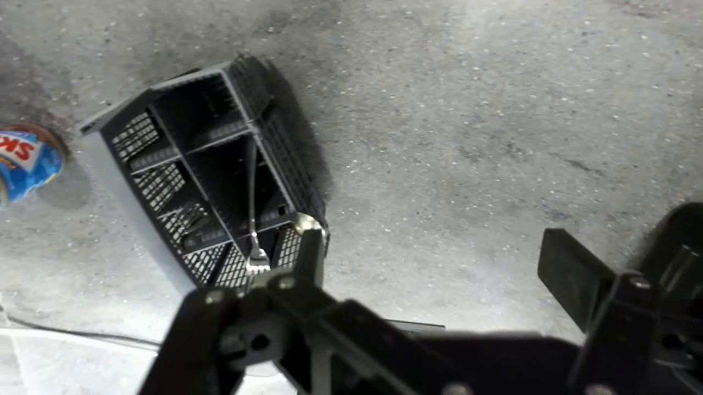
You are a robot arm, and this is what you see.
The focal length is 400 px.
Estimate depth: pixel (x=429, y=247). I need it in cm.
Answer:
55.8 cm or so.
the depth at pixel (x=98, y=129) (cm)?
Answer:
Somewhere near 27.0 cm.
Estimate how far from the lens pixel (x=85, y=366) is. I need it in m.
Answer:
Pixel (x=85, y=366) sits about 0.677 m away.
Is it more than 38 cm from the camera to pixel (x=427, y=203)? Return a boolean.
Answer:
True
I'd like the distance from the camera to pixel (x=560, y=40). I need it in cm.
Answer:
Maybe 43.4 cm.
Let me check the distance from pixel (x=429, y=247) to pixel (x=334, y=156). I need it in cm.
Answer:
My estimate is 18.5 cm.
